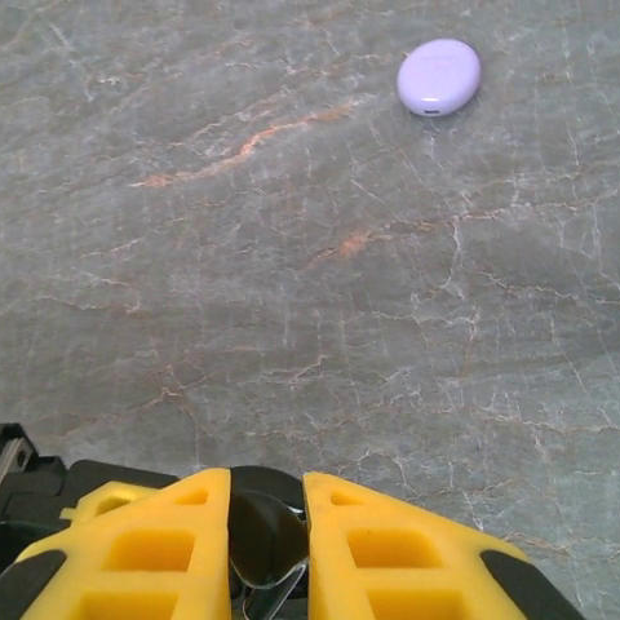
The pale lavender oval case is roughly 0.048 m across.
